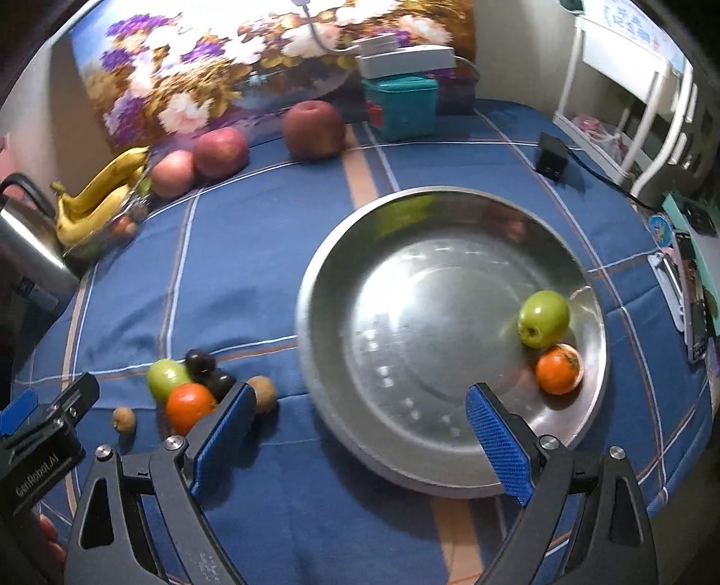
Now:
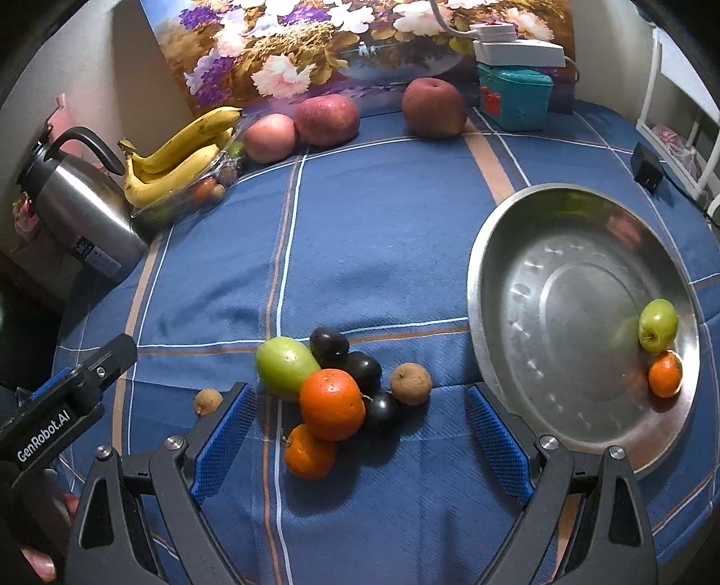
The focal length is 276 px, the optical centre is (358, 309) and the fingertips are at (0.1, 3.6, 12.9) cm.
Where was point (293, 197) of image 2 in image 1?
[185, 232]
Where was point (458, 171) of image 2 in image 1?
[330, 190]
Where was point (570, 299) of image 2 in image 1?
[430, 303]
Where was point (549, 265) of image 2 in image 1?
[408, 271]
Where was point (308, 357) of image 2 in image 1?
[183, 375]
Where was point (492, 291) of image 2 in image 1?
[333, 305]
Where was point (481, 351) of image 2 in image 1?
[306, 364]
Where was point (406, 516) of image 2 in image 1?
[276, 515]
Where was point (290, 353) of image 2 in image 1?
[169, 372]
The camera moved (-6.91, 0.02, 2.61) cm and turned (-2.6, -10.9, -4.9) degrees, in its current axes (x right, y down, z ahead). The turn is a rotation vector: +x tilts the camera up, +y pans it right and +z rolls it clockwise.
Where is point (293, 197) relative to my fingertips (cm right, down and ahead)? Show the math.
Same point in image 1: (185, 232)
Lens distortion: too large to triangulate
Depth by eye ≈ 27.1 cm
Right of the camera ≈ -7.0 cm
Down from the camera ≈ -11.9 cm
Offset = (right, down, depth) - fingertips = (-7.0, -11.9, 27.1) - (0.1, 3.6, 12.9) = (-7.1, -15.5, 14.2) cm
Between the fingers? no
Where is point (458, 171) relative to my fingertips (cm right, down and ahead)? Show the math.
Same point in image 1: (330, 190)
Lens distortion: too large to triangulate
Depth by eye ≈ 23.7 cm
Right of the camera ≈ 9.9 cm
Down from the camera ≈ -13.7 cm
Offset = (right, down, depth) - fingertips = (9.9, -13.7, 23.7) - (0.1, 3.6, 12.9) = (9.8, -17.3, 10.8) cm
Between the fingers? no
